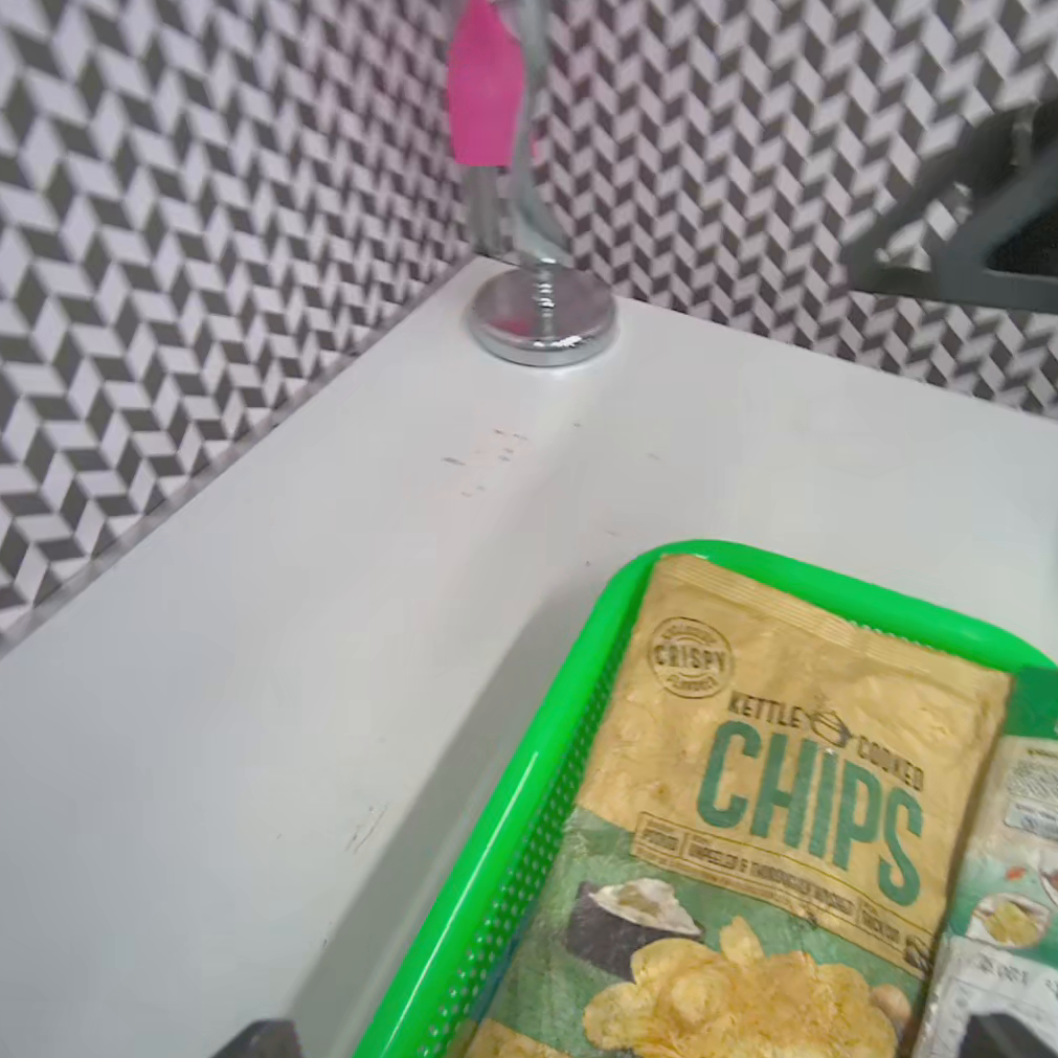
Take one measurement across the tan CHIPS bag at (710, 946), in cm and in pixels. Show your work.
Physical size: about 15.3 cm
Edges: (546, 884), (908, 1021)
Size in the image = sqrt((908 - 546)^2 + (1021 - 884)^2) = 387 px
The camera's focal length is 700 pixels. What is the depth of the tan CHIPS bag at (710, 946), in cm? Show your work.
Distance = focal length * physical size / size in the image = 700 * 15.3 / 387 = 27.7 cm
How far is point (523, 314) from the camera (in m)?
0.681
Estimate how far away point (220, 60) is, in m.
0.493
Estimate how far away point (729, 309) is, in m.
0.764
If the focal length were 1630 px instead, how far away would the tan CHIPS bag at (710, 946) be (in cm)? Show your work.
Distance = focal length * physical size / size in the image = 1630 * 15.3 / 387 = 64.4 cm
